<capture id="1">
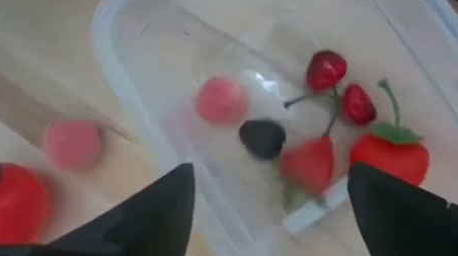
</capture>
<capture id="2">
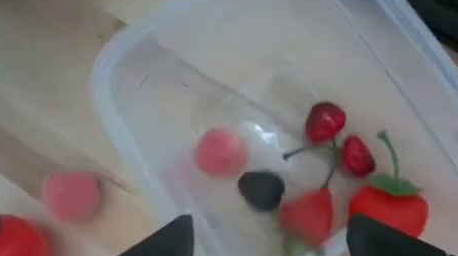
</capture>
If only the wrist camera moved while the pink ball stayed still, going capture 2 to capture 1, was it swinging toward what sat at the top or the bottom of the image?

the bottom

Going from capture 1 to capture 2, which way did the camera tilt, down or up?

up

